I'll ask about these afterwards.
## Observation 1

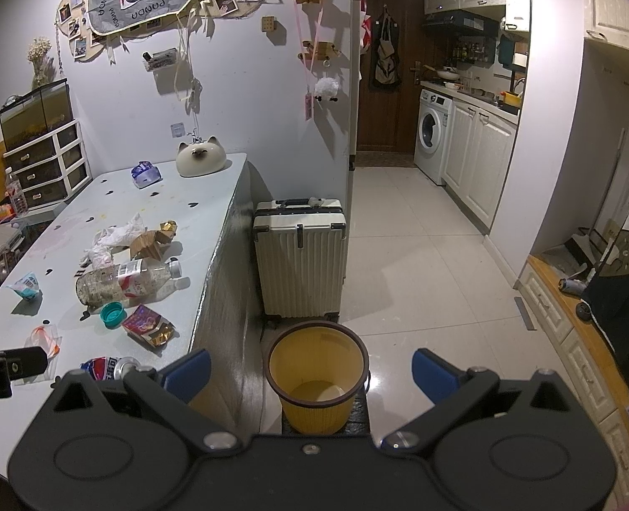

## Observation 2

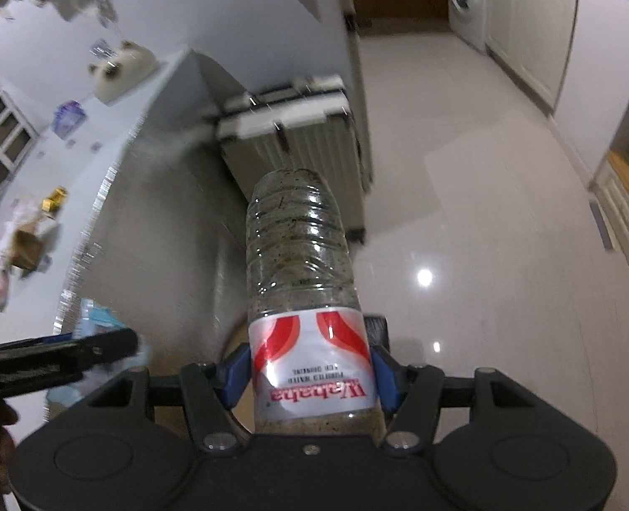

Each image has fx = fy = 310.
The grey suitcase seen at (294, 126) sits six hundred eighty-four millimetres from the camera.
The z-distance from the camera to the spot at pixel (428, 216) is one thousand ninety-three millimetres.
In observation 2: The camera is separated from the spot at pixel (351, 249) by one thousand ninety-three millimetres.
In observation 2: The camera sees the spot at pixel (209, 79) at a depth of seven hundred thirty-nine millimetres.
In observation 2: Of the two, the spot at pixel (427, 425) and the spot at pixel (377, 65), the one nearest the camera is the spot at pixel (427, 425).
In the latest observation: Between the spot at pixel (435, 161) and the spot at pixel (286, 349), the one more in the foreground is the spot at pixel (286, 349).
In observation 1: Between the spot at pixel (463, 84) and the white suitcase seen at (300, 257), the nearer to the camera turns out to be the white suitcase seen at (300, 257).
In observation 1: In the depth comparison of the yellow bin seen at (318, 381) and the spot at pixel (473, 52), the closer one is the yellow bin seen at (318, 381).
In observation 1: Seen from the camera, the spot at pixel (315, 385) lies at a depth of eight hundred ninety-seven millimetres.
